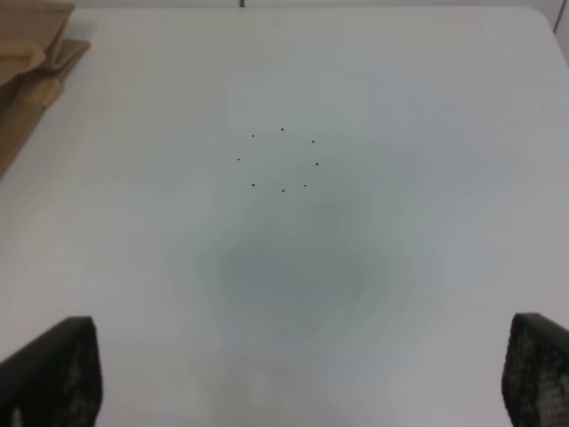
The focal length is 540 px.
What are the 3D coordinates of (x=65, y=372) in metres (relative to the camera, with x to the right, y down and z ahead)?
(-0.044, 0.032, 0.110)

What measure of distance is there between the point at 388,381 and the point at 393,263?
0.335ft

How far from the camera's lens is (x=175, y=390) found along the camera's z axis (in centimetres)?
38.0

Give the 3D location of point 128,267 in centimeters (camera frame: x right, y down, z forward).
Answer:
(-13.0, 4.4, 44.7)

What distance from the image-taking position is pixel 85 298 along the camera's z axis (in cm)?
42.8

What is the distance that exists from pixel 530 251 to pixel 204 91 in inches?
14.41

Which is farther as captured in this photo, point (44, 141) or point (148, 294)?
point (44, 141)

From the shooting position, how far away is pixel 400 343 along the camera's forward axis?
0.403m

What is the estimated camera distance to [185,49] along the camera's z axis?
64.8 cm

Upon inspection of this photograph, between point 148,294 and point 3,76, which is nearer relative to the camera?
point 148,294

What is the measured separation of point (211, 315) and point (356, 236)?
141 millimetres

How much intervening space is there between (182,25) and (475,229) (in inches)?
17.20

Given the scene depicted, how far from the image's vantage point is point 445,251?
45.8 centimetres

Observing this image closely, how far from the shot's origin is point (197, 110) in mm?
576

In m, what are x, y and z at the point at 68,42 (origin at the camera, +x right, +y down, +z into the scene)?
(-0.259, -0.204, 0.649)

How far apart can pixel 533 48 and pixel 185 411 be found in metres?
0.566

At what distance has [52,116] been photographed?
56.8 cm

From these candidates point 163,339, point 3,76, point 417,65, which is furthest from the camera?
point 417,65

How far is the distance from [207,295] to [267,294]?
0.047 metres

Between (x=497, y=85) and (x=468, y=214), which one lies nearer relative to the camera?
(x=468, y=214)

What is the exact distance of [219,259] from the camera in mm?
452

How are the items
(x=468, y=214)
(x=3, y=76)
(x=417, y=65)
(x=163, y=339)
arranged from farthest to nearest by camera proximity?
(x=417, y=65) > (x=3, y=76) > (x=468, y=214) > (x=163, y=339)

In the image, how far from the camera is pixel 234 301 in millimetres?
427
